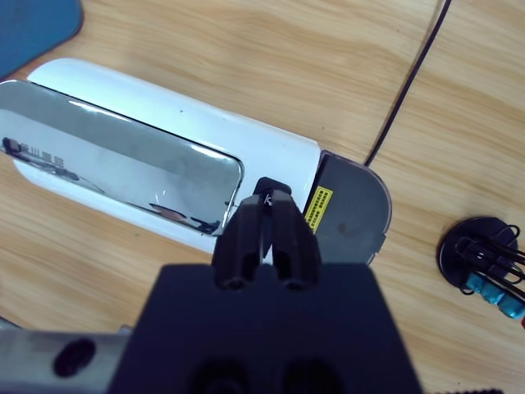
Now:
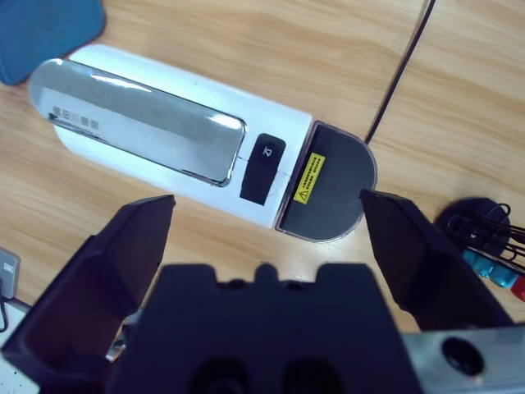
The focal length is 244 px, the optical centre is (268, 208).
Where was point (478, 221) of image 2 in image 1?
[486, 242]
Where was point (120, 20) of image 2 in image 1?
[100, 16]
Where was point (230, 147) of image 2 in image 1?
[223, 192]
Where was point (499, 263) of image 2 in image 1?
[509, 292]
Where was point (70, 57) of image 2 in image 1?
[30, 77]
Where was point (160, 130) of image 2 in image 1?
[138, 169]
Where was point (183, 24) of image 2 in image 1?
[170, 21]
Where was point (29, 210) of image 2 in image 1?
[5, 224]
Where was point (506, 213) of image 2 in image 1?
[515, 234]
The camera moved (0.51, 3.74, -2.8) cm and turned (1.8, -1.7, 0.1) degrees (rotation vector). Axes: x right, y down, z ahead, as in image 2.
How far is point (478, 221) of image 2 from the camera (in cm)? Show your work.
Same point in image 1: (486, 242)
Lens distortion: small
Without the rotation = (486, 242) rotated by (-1.8, 1.7, -0.1) degrees = (501, 251)
Shift in y = 251 - 221 = 30 px
Pixels from centre = 251 - 208 = 43 px
Depth = (focal length * move down - pixels from centre * move ahead) / shift = (244 * 3.74 - 43 * (-2.8)) / 30 = (912.56 - (-120.4)) / 30 = 1032.96 / 30 = 34.4 cm
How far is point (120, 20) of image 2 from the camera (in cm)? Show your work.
Same point in image 1: (100, 16)
Lens distortion: too large to triangulate
Depth by eye ~ 37.8 cm
